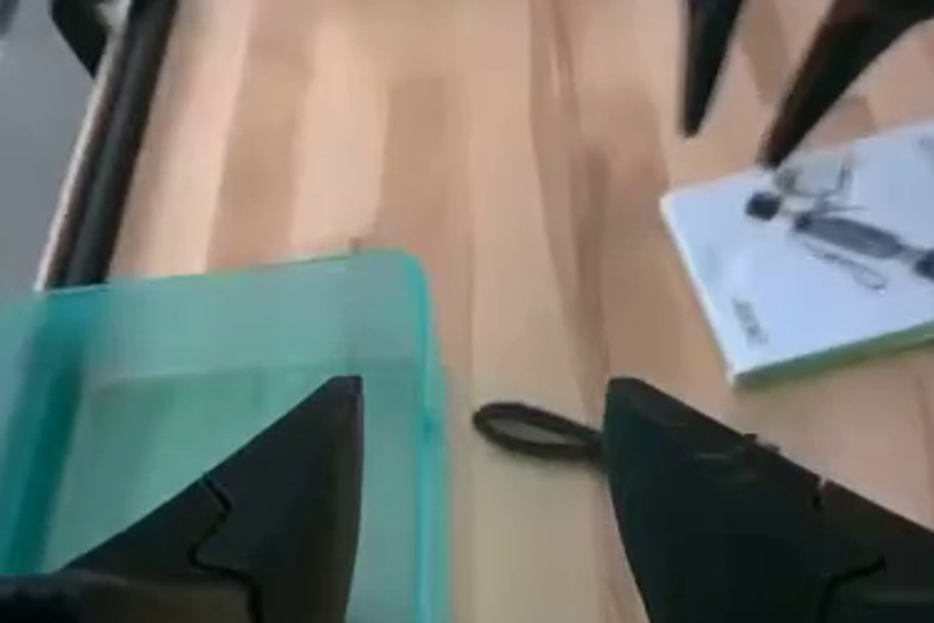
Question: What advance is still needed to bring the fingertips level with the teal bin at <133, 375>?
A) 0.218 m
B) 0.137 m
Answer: A) 0.218 m

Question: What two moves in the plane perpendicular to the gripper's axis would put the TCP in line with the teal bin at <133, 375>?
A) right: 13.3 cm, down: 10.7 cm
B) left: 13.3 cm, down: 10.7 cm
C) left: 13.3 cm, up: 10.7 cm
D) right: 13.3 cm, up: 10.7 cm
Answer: B) left: 13.3 cm, down: 10.7 cm

